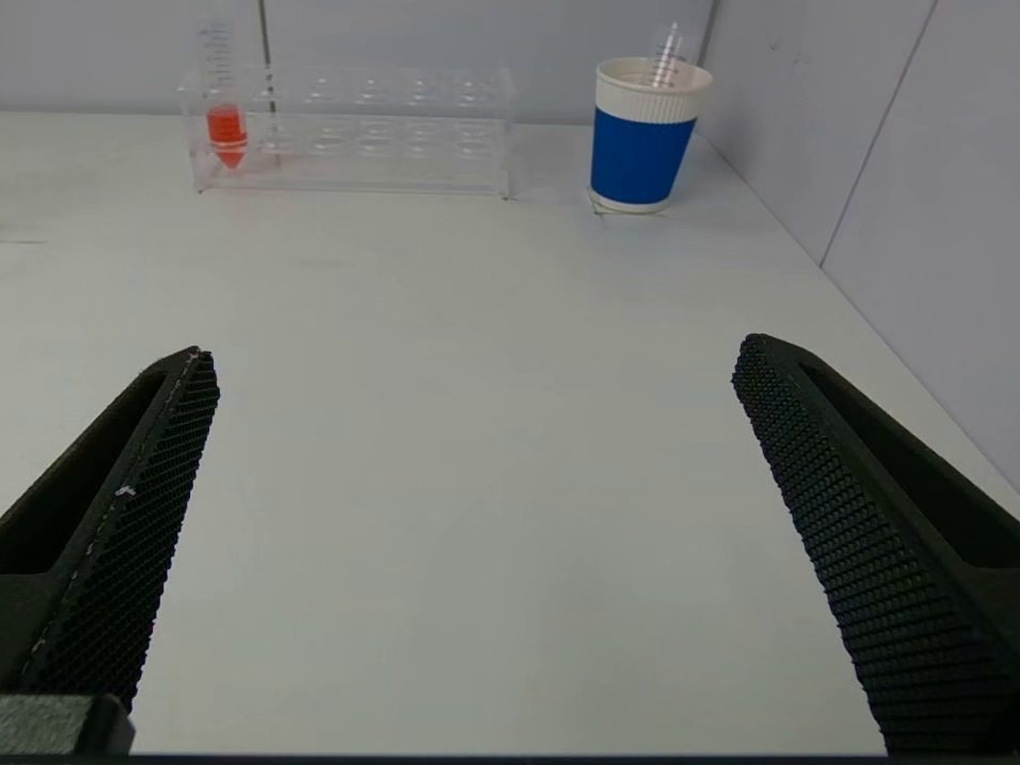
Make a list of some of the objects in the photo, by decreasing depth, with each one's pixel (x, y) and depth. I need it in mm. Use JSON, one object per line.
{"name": "test tube", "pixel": [670, 55], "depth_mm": 630}
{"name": "test tube", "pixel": [226, 131], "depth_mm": 503}
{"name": "blue paper cup", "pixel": [643, 132], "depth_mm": 458}

